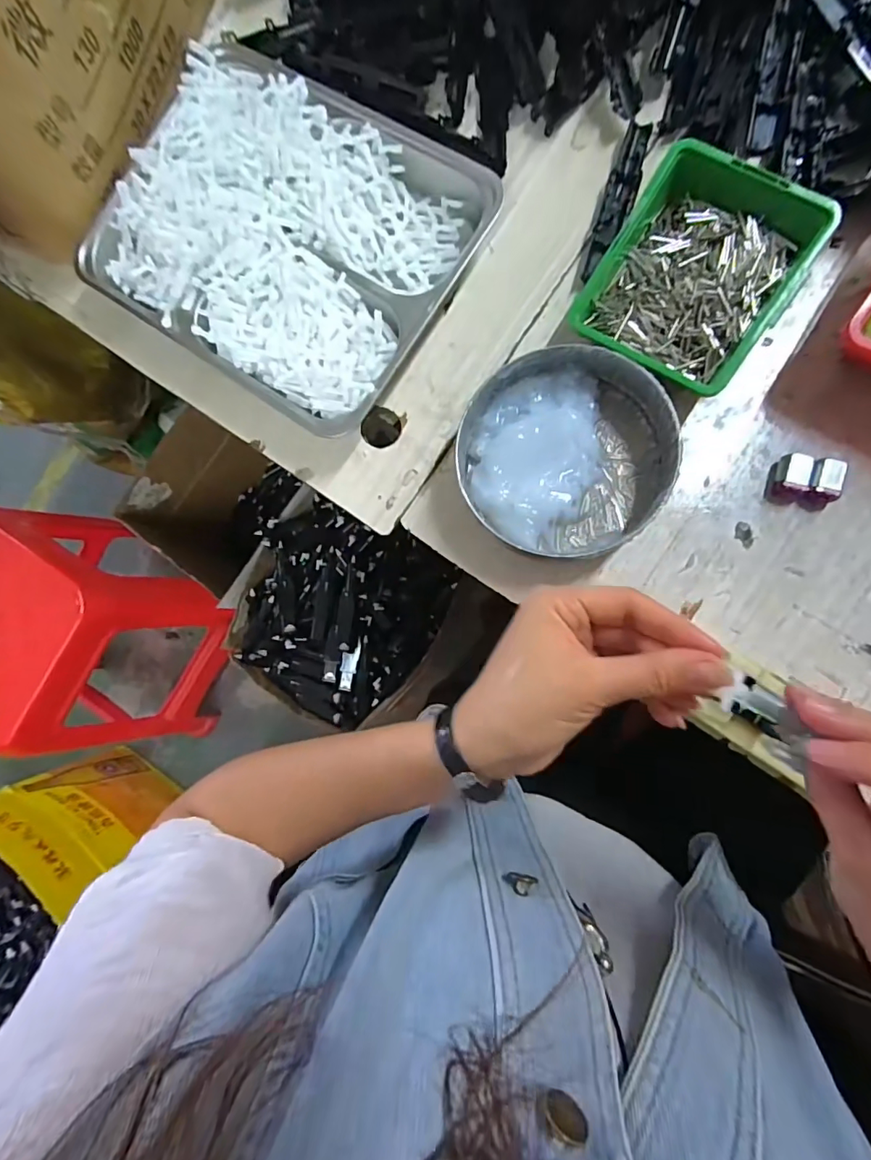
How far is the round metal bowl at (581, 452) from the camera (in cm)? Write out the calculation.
Edges: (454, 455), (681, 455)
True span ~ 15.7 cm
Span in pixels = 681 - 454 = 227 px
Focal length ~ 500 px
Depth = focal length * true span / span in pixels = 500 * 15.7 / 227 = 34.6 cm
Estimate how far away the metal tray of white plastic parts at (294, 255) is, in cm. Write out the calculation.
Edges: (132, 150), (434, 320)
True span ~ 26.6 cm
Span in pixels = sqrt((434 - 132)**2 + (320 - 150)**2) = 347 px
Depth = focal length * true span / span in pixels = 500 * 26.6 / 347 = 38.3 cm
